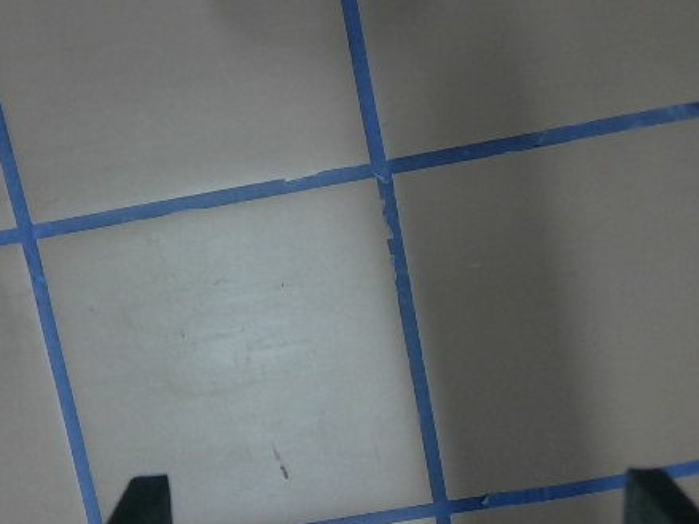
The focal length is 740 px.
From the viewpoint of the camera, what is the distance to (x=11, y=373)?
0.507 m

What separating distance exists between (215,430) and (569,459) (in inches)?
9.56

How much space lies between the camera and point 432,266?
1.599 ft

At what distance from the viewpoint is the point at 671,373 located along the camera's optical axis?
0.500 m

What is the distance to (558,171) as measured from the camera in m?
0.473

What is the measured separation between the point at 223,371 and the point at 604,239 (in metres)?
0.268

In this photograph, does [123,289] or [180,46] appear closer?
[180,46]

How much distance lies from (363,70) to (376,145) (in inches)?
1.90

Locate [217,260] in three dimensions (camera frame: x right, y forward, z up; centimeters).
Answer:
(-8.8, 48.9, 0.1)

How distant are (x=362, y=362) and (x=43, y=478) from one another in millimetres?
239

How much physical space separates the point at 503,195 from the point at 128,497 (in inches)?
14.90

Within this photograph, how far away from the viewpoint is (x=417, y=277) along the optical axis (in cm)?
48.9

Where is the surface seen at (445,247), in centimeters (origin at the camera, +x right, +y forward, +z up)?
(6.3, 48.5, 1.0)

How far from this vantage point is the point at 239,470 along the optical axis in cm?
51.9

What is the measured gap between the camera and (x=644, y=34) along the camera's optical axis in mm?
454

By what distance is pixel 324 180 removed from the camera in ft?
1.565

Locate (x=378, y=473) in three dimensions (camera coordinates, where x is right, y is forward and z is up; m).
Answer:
(0.020, 0.518, -0.146)

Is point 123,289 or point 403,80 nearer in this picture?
point 403,80

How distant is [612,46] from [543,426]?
0.253m

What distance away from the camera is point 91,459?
0.519m
